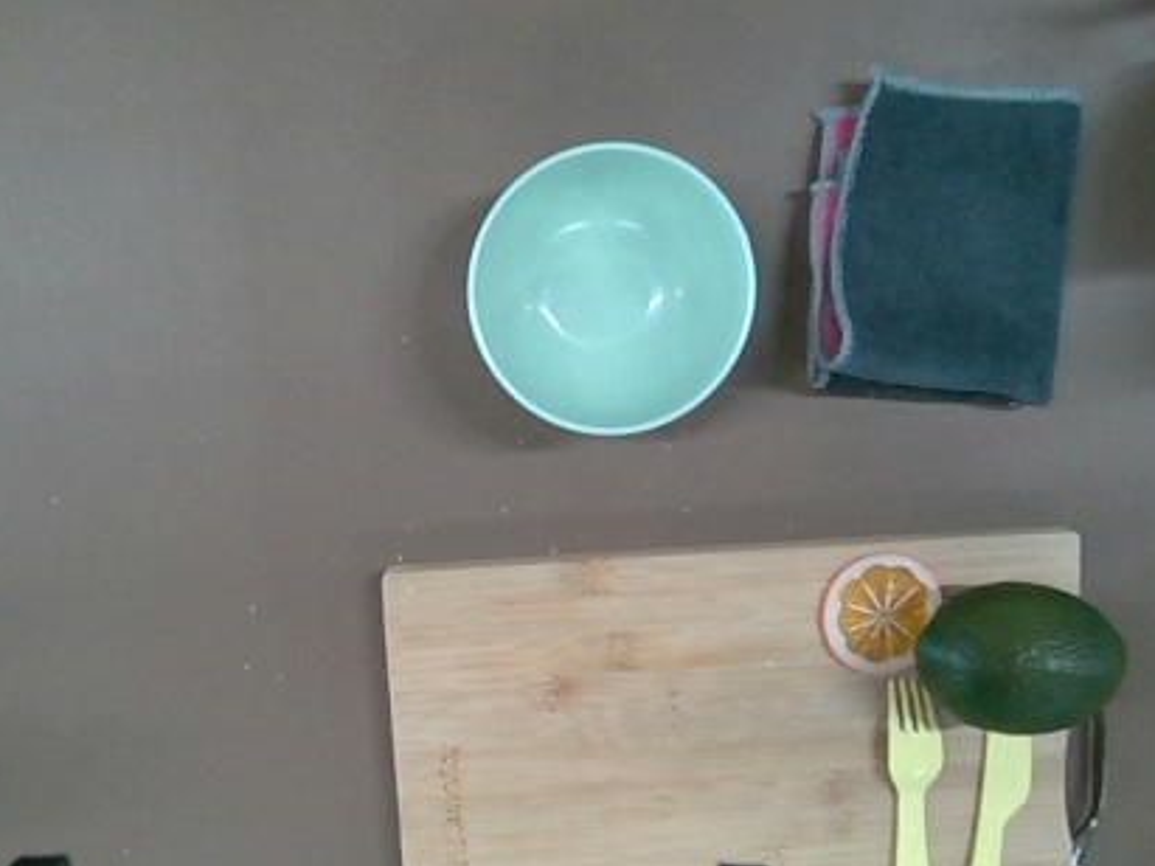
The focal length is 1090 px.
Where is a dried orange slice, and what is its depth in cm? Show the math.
Position in the image: (878, 603)
Opposite edges: (850, 668), (901, 555)
Span in pixels = √((901 − 850)² + (668 − 555)²) = 124 px
Actual span ≈ 5.8 cm
Distance = focal length × actual span / span in pixels = 1090 × 5.8 / 124 = 51.0 cm
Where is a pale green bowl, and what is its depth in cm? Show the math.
Position in the image: (611, 262)
Opposite edges: (611, 144), (611, 434)
Span in pixels = 434 − 144 = 290 px
Actual span ≈ 12.0 cm
Distance = focal length × actual span / span in pixels = 1090 × 12.0 / 290 = 45.1 cm
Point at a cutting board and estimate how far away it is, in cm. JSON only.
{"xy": [622, 726], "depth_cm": 51.8}
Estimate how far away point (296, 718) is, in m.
0.53
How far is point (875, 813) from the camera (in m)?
0.53
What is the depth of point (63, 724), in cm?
53.3
